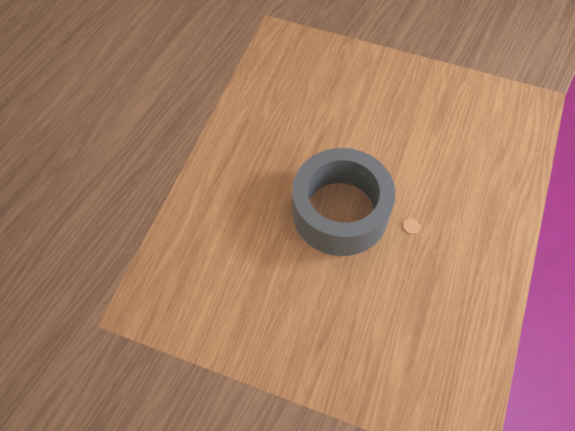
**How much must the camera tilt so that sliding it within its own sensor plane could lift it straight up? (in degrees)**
62

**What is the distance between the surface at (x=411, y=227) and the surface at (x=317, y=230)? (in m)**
0.117

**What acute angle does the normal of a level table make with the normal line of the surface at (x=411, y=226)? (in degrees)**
0

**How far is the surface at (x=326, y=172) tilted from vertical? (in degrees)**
0

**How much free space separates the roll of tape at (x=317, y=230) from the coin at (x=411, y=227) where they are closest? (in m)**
0.016

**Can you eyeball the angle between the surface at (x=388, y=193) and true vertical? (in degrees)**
90

